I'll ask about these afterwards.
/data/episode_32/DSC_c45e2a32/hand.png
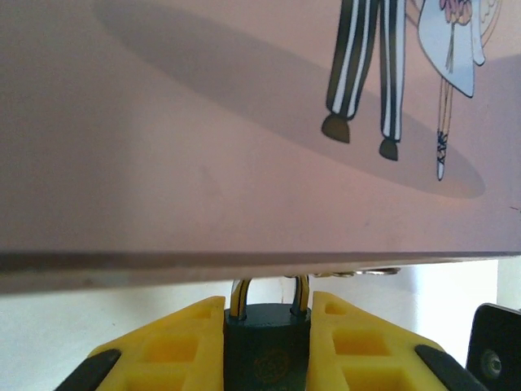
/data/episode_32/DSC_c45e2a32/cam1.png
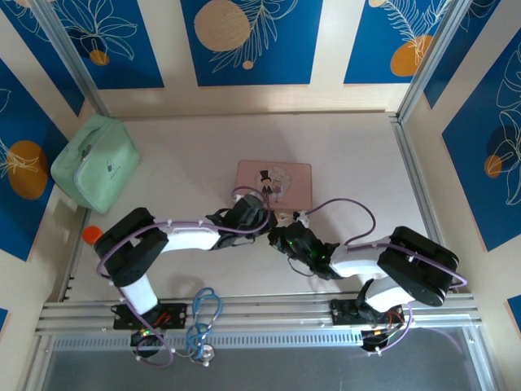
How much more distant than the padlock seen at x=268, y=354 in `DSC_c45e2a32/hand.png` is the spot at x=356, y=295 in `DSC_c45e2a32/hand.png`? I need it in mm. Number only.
137
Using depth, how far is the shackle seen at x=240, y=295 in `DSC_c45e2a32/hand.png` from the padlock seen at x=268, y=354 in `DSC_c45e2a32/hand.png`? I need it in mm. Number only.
14
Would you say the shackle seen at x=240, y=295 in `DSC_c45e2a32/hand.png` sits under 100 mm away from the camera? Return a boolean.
True
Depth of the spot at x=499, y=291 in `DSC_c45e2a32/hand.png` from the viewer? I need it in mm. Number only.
503
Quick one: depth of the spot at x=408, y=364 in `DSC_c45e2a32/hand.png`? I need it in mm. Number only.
58
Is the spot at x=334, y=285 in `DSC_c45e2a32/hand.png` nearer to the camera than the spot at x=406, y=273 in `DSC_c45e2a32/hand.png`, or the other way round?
spot at x=334, y=285 in `DSC_c45e2a32/hand.png`
